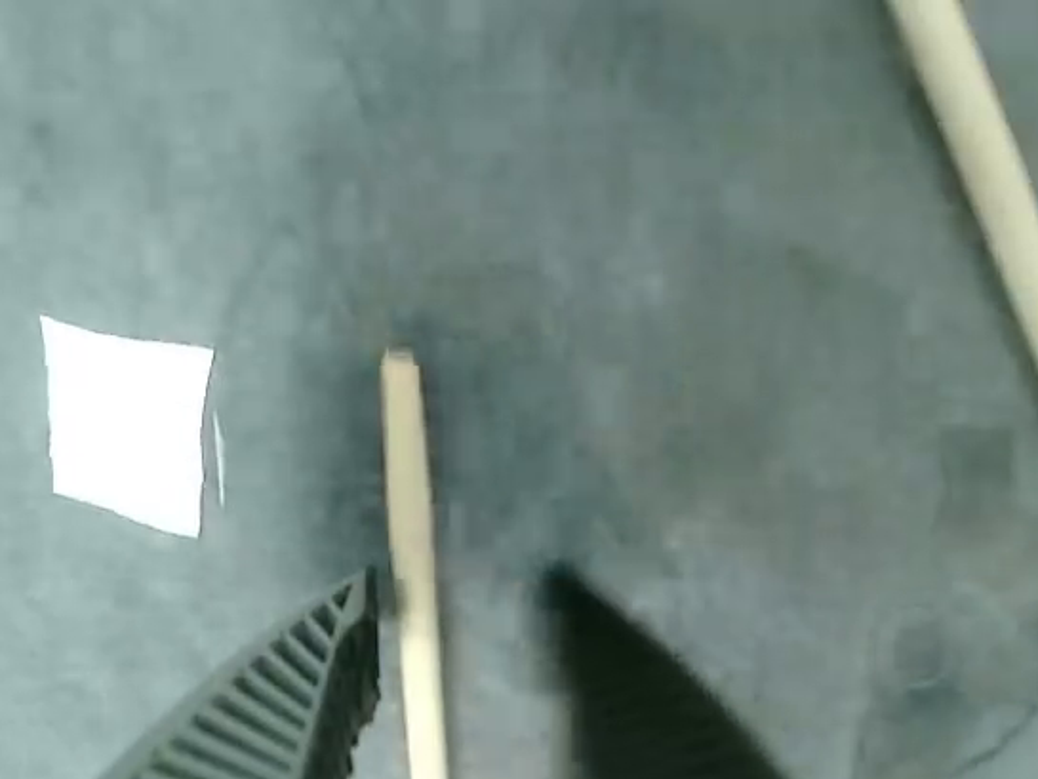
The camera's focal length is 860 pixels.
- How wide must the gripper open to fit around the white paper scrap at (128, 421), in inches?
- 0.8 inches.
